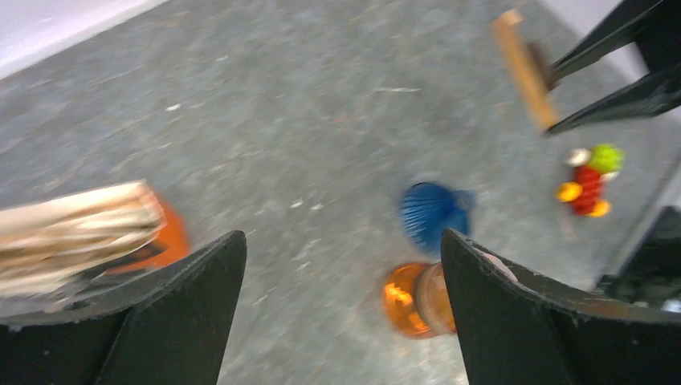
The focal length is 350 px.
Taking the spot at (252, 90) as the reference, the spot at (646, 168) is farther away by eight centimetres.
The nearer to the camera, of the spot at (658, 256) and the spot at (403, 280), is the spot at (403, 280).
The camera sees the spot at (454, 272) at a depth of thirteen centimetres.
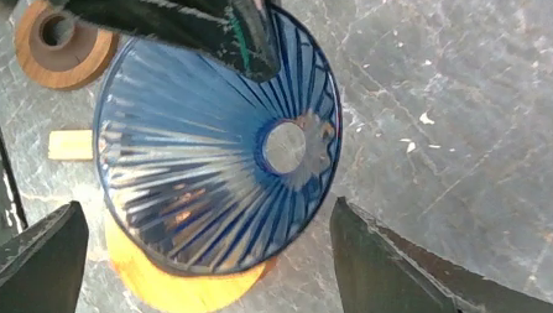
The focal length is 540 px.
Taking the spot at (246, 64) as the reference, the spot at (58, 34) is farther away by twenty-nine centimetres.
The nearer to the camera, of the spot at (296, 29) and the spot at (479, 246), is the spot at (296, 29).
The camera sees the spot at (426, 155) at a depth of forty-three centimetres.
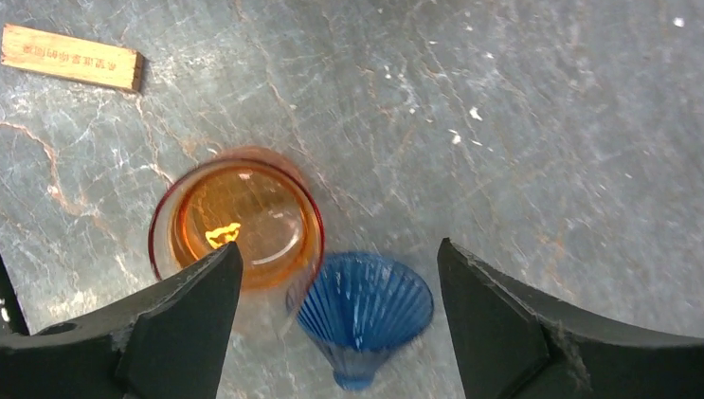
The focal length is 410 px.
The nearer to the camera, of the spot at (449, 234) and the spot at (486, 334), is the spot at (486, 334).
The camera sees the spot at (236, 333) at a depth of thirty centimetres.
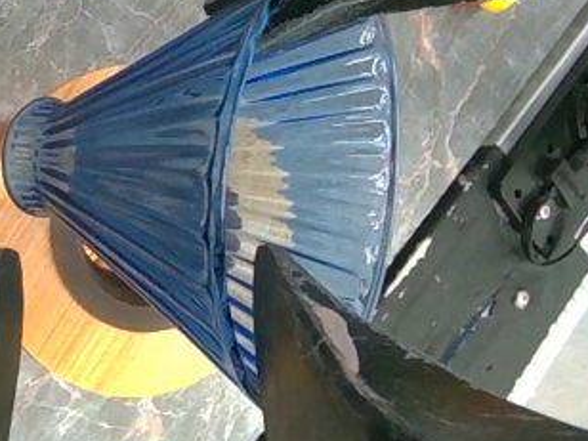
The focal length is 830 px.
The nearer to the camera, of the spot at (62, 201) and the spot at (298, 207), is the spot at (62, 201).
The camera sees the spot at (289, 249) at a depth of twenty-one centimetres.
